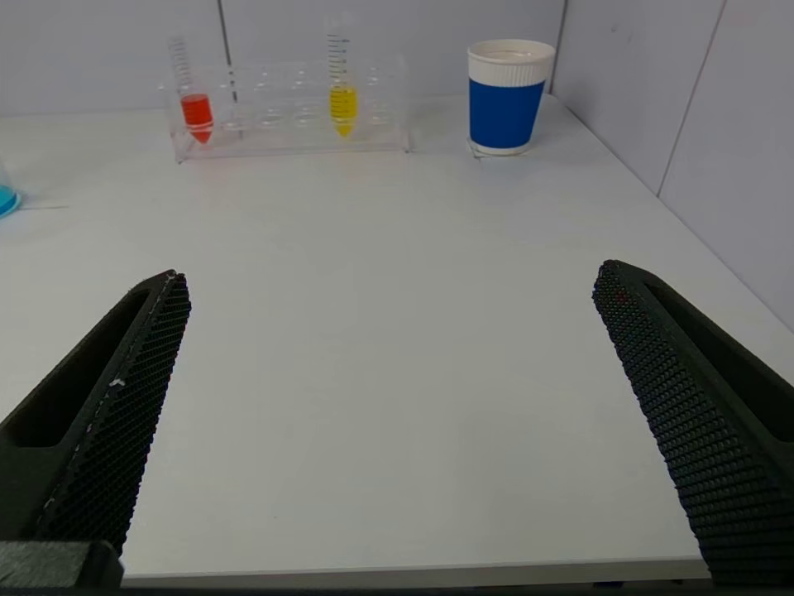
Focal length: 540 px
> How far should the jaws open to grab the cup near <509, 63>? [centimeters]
Maybe 6.3 centimeters.
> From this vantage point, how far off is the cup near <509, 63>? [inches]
About 18.1 inches.
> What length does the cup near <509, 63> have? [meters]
around 0.109 meters
